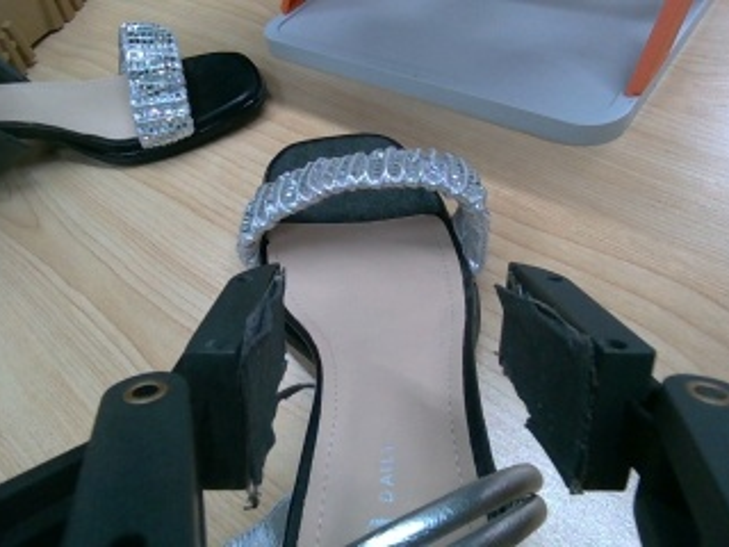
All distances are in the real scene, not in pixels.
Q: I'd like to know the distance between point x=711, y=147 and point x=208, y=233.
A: around 0.239 meters
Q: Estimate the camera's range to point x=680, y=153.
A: around 0.228 meters
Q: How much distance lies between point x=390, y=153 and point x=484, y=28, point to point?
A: around 0.167 meters
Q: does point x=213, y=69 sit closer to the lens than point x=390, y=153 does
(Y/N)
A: N
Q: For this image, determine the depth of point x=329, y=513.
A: around 0.119 meters
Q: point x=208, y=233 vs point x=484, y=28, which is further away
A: point x=484, y=28
